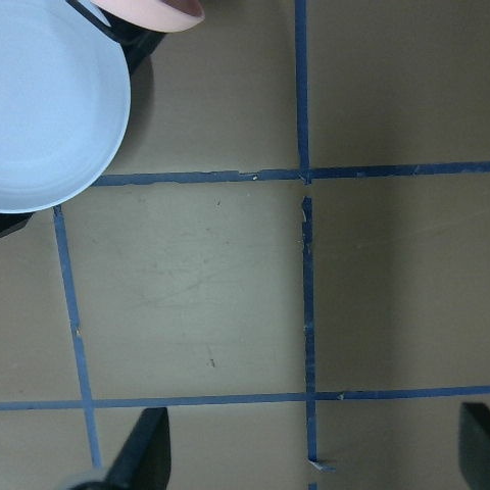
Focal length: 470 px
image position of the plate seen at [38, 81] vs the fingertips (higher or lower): higher
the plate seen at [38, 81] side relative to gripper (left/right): left
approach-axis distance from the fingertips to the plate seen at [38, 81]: 27.3 centimeters
